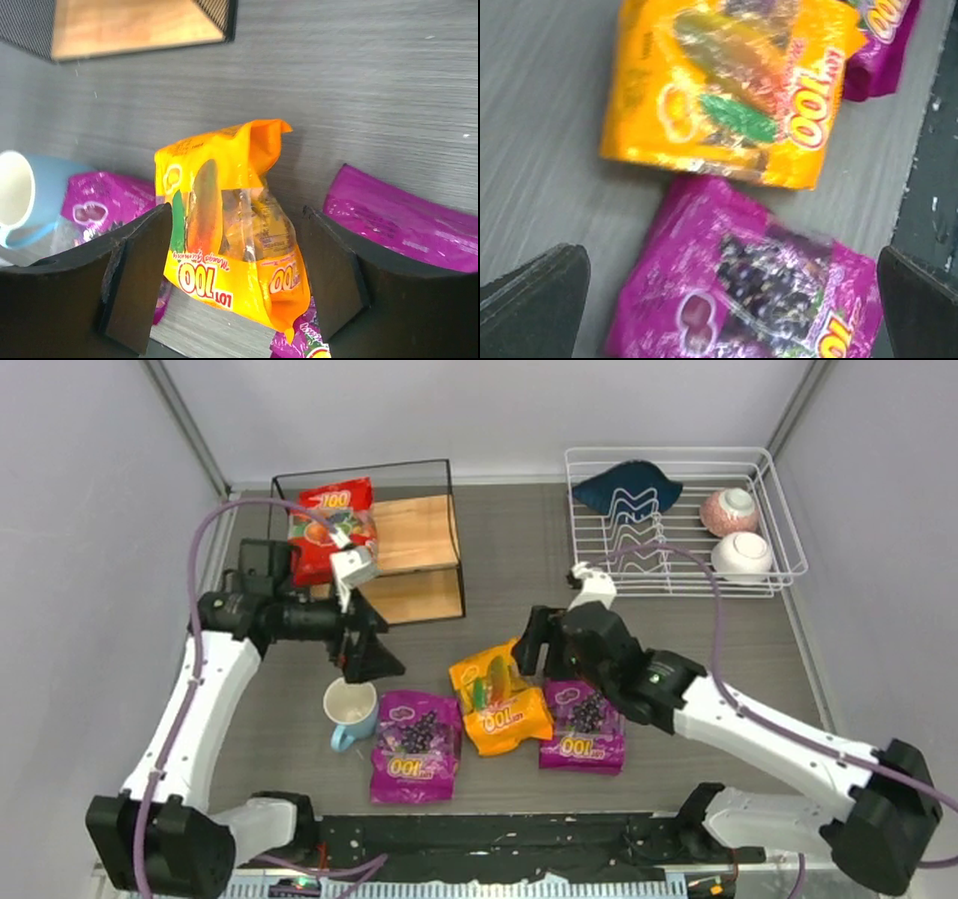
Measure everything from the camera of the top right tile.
the purple candy bag at (742, 327) depth (from camera) (m) = 0.304
side offset the purple candy bag at (742, 327) (m) = right by 0.003
